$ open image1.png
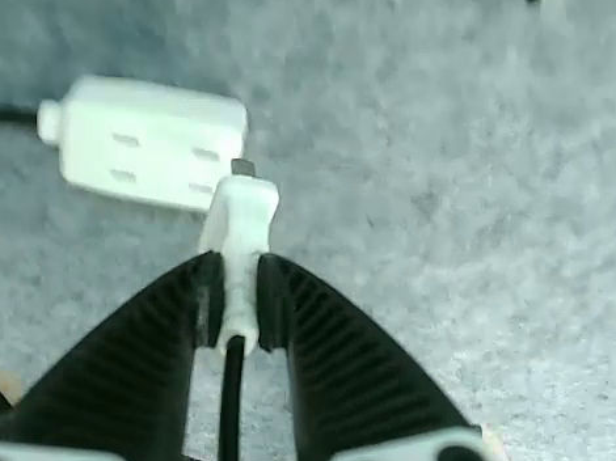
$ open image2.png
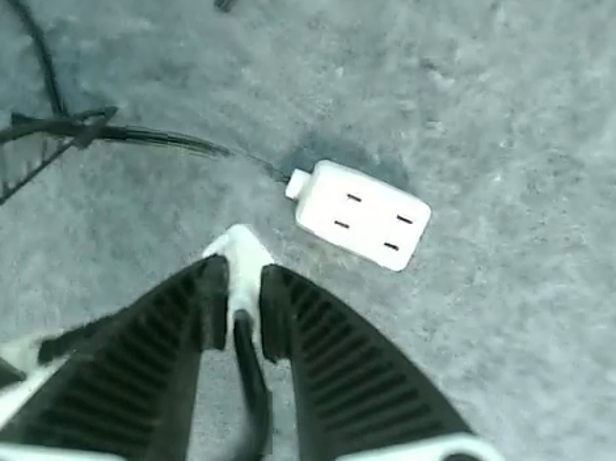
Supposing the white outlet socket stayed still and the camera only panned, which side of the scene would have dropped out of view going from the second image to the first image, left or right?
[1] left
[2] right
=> [1]
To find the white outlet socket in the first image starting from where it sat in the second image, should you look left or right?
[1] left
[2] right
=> [1]
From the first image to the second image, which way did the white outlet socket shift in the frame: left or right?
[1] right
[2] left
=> [1]
